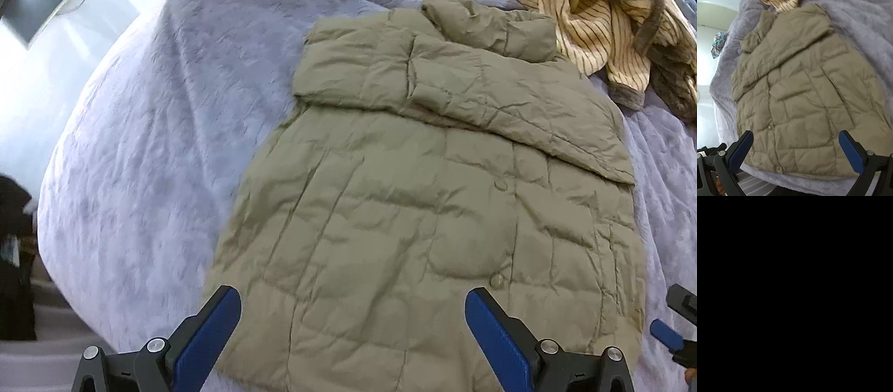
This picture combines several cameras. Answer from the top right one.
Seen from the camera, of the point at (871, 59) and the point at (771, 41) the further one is the point at (771, 41).
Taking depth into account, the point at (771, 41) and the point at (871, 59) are two hundred eighty-five millimetres apart.
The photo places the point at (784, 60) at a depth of two hundred sixty-four millimetres.
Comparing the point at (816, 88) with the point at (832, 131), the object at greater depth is the point at (816, 88).
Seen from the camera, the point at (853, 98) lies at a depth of one hundred sixty-six millimetres.
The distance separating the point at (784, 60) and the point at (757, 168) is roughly four hundred thirty-three millimetres.
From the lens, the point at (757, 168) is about three hundred thirty-seven millimetres away.
